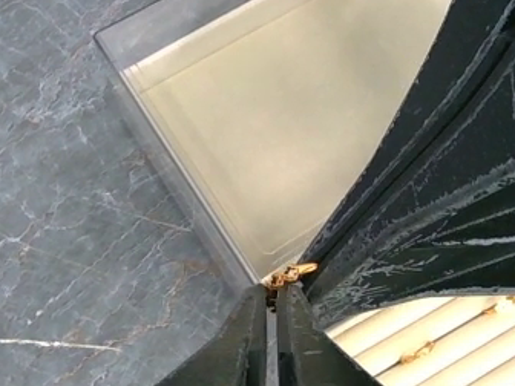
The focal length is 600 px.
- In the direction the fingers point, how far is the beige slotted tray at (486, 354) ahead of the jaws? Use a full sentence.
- Looking down the gripper's axis, the fingertips are behind the beige slotted tray at (486, 354) by 8 centimeters.
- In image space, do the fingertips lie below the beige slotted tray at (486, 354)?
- No.
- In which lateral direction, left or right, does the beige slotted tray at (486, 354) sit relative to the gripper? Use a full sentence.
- The side of the gripper that the beige slotted tray at (486, 354) is on is the right.
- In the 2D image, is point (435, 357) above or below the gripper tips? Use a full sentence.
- In the 2D image, point (435, 357) is below the gripper tips.
